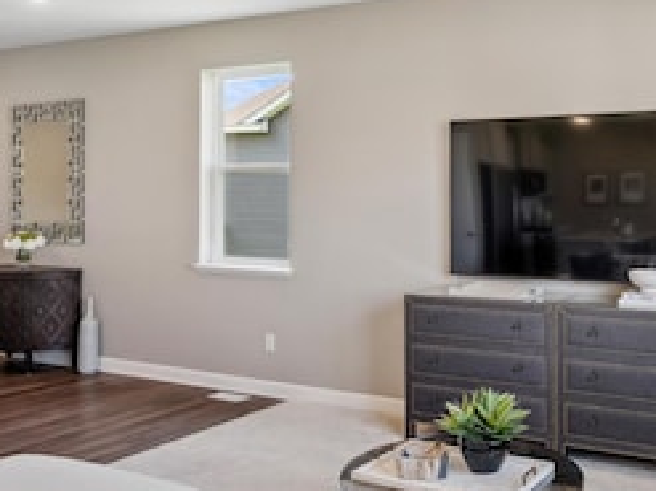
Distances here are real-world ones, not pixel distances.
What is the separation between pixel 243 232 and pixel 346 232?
3.28 ft

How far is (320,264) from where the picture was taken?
5.01 metres

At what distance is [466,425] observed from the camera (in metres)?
2.39

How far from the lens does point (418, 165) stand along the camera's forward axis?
14.8 ft

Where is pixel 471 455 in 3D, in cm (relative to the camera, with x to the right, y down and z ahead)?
(45, 65, 240)

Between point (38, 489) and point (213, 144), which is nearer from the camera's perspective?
point (38, 489)

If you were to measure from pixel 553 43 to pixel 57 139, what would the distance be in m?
4.04

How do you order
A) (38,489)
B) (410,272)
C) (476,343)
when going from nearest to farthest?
(38,489) → (476,343) → (410,272)

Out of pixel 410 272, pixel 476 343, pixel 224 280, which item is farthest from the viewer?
pixel 224 280

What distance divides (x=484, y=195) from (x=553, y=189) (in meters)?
0.42

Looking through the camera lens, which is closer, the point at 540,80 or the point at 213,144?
the point at 540,80

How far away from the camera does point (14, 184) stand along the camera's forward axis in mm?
6802

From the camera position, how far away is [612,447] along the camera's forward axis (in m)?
3.43

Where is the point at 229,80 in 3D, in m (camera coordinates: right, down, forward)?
(-0.64, -1.15, 5.61)

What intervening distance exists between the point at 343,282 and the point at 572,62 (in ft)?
6.35

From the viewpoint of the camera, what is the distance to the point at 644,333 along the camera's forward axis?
10.8 feet

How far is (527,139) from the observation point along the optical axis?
3.98 meters

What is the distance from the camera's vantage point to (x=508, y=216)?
408 cm

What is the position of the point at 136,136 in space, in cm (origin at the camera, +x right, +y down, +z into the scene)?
(-131, -79, 594)

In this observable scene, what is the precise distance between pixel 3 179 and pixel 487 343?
15.2 ft

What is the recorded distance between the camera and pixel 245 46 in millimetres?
5301

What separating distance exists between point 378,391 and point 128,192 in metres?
2.48

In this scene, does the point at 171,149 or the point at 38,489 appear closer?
the point at 38,489
